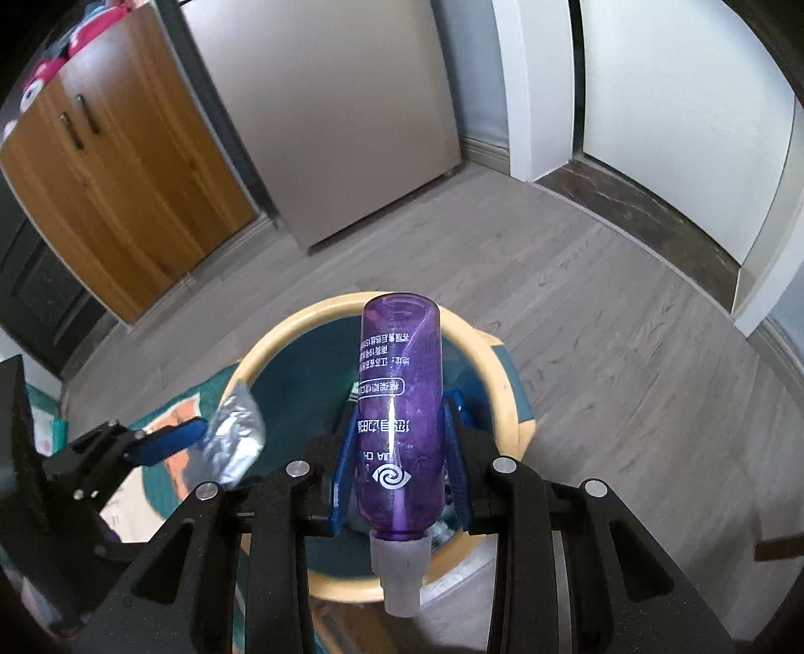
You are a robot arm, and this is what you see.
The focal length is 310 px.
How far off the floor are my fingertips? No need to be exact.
I'd estimate 34 centimeters.
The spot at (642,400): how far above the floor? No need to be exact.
It's 0 centimeters up.
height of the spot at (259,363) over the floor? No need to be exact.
It's 26 centimeters up.
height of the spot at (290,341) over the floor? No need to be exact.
It's 25 centimeters up.
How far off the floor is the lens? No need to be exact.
The camera is at 47 centimeters.
